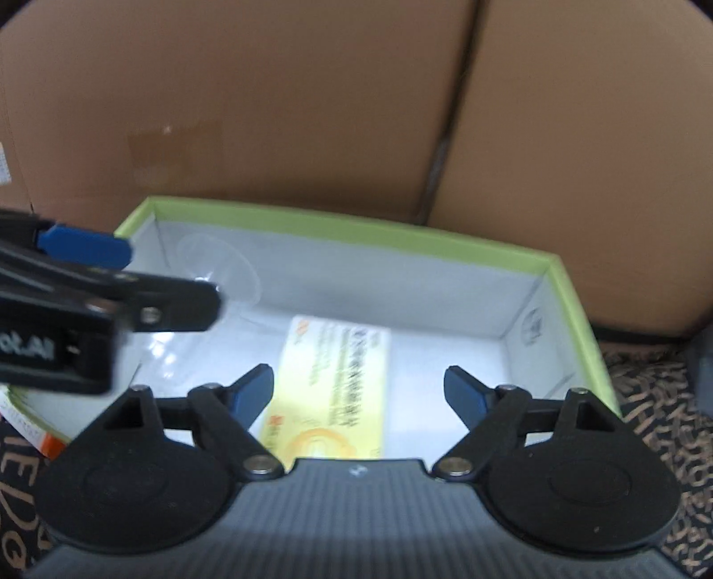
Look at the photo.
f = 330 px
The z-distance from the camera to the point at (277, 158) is 18.0 cm.
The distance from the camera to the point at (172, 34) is 11.7 cm.
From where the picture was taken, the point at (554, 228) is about 19.6 cm away.
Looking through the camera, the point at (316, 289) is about 21.9 cm away.
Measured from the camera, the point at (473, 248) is 19.1 cm away.
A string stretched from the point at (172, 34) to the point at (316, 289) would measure 18.5 cm.
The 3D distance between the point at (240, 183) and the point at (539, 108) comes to 18.2 cm.
